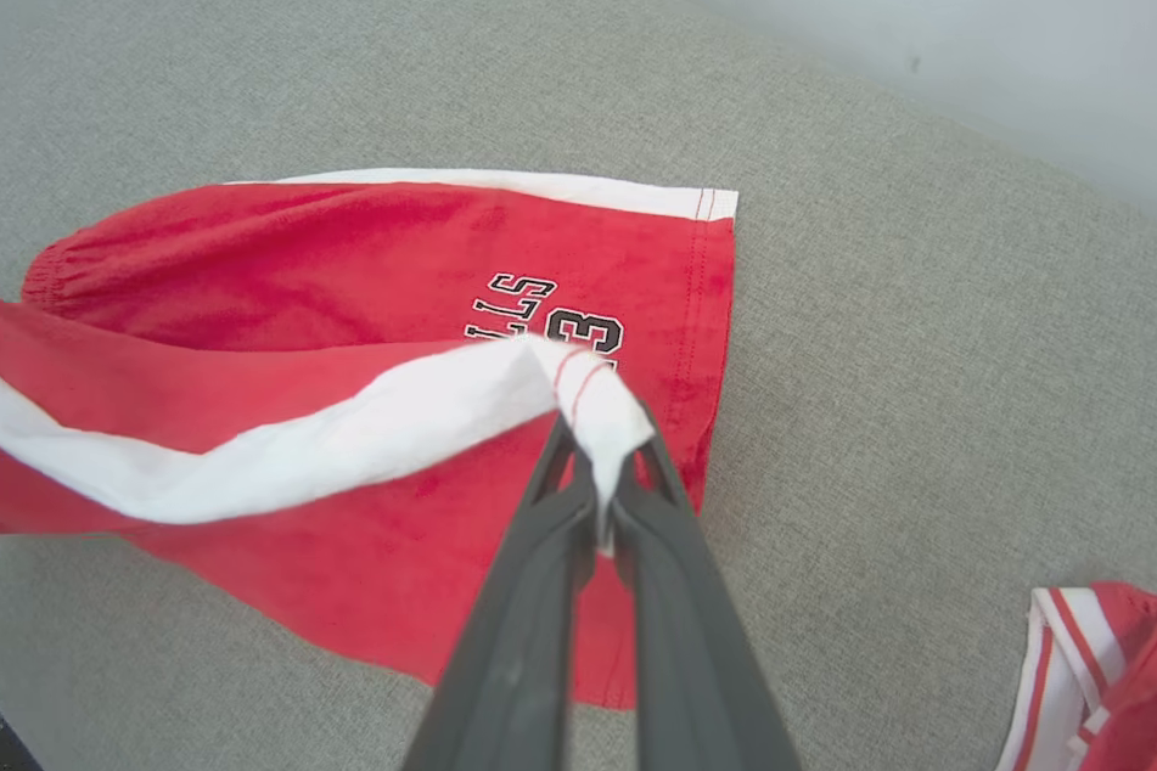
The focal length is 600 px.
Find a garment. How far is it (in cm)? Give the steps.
Location: (402, 274)
Edges: (275, 620), (294, 179)
Apparent size = √((294 − 275)² + (620 − 179)²) = 441 px
Physical size ≈ 18.0 cm
Distance from the camera = focal length × physical size / apparent size = 600 × 18.0 / 441 = 24.5 cm
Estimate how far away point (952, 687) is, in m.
0.197
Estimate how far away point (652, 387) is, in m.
0.232
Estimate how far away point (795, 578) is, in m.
0.210
